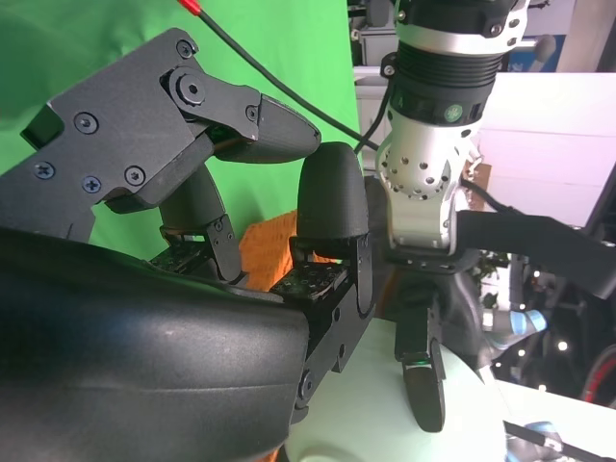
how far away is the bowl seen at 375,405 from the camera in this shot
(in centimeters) 27.7
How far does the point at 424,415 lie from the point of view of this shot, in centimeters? 26.3
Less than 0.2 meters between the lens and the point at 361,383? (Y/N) N
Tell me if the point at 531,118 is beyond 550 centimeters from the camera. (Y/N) N
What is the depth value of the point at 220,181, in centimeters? 40.7
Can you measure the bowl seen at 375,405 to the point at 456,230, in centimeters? 14.4
